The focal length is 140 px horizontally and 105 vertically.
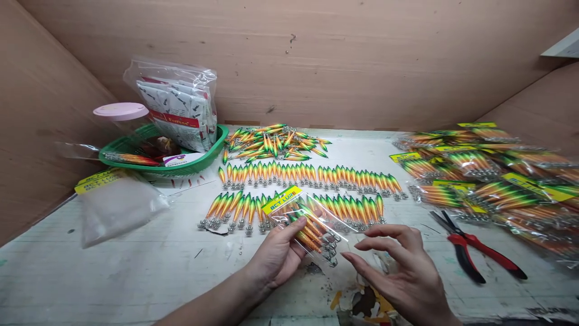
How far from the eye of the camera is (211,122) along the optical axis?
41.1 centimetres

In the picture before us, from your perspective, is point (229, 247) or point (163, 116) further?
point (163, 116)

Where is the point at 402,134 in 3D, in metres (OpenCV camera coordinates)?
(0.469, -0.156, 0.566)

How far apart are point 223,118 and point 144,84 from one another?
0.202 metres

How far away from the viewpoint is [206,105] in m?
0.363

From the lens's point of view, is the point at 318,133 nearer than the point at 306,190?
No

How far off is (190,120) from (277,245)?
41.6 centimetres

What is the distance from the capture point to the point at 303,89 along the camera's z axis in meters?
0.402

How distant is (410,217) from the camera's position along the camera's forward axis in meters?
0.341

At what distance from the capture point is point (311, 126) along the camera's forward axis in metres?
0.530

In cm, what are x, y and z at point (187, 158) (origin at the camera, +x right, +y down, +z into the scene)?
(-28.6, -2.1, 41.9)

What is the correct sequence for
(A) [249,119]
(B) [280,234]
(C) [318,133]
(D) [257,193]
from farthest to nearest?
(C) [318,133]
(A) [249,119]
(D) [257,193]
(B) [280,234]

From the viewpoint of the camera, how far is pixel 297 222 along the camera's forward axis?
0.231m

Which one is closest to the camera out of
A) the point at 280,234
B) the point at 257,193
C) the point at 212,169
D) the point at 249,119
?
the point at 280,234

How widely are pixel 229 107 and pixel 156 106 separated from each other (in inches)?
7.08

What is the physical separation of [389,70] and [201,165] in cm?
58.2

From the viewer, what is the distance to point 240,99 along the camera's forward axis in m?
0.425

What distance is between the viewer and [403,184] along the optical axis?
0.409 metres

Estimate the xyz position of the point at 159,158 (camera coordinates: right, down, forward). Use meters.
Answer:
(-0.397, -0.022, 0.449)

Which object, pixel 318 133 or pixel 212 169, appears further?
pixel 318 133

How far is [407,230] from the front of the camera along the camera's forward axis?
18.3cm

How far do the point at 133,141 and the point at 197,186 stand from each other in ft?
0.744

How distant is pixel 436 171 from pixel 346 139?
0.996 feet
